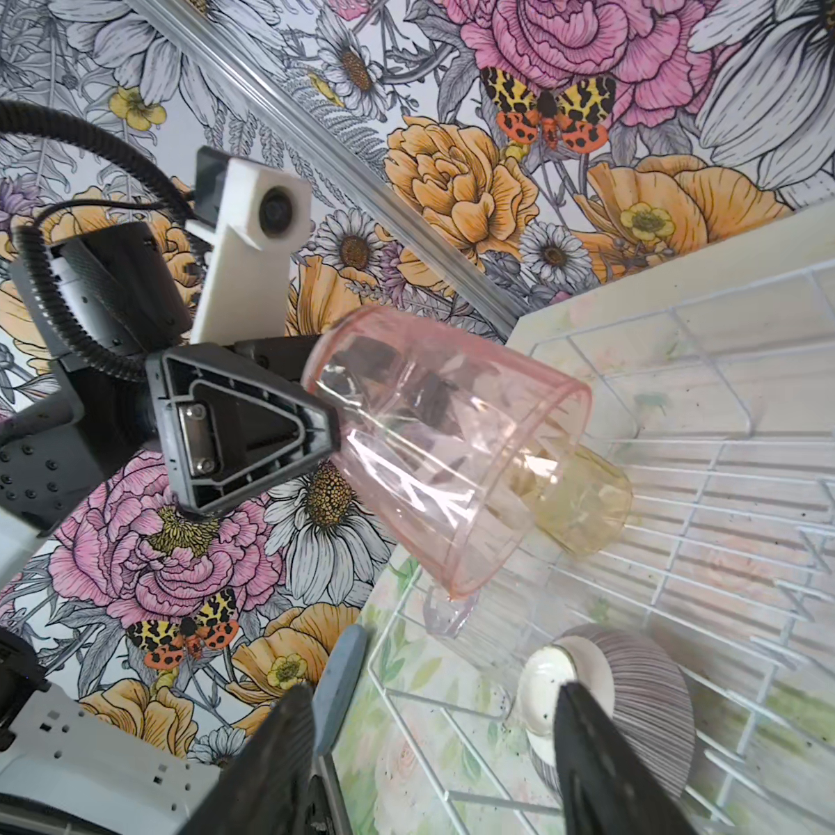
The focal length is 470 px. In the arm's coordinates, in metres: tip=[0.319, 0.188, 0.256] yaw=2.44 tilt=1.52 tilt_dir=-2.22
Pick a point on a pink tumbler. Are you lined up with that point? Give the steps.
Pink tumbler: at (462, 422)
Going straight down, the gripper lands: below the image
Gap right in the image: about 0.022 m
Gap up in the image: about 0.078 m
Image right, in the arm's axes = (cos(yaw), sin(yaw)) = (cos(2.44), sin(2.44)) = (-0.764, 0.645)
Image up, in the arm's axes = (-sin(yaw), cos(yaw)) = (-0.645, -0.764)
Move = gap right * image right + gap up * image up = 0.022 * (-0.764, 0.645) + 0.078 * (-0.645, -0.764) = (-0.067, -0.045) m
Target = tip + move = (0.319, 0.188) + (-0.067, -0.045) = (0.252, 0.143) m
Length of the move = sqrt((-0.067)^2 + (-0.045)^2) = 0.081 m
Lined up (within 0.02 m)? 0.081 >= 0.02, so no
